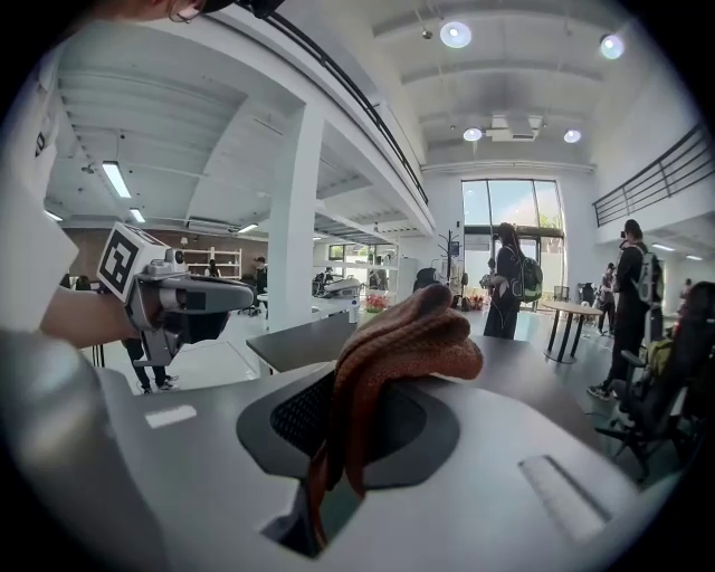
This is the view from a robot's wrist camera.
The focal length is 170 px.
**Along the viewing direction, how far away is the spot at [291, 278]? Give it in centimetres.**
That's 106.3 centimetres.

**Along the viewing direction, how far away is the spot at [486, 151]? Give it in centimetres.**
That's 398.0 centimetres.

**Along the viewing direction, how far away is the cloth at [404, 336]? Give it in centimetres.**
That's 7.3 centimetres.

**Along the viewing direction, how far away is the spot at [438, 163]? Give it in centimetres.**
That's 507.4 centimetres.

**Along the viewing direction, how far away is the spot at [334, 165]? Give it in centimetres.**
That's 240.4 centimetres.

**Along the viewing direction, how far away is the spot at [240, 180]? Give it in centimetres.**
That's 240.7 centimetres.

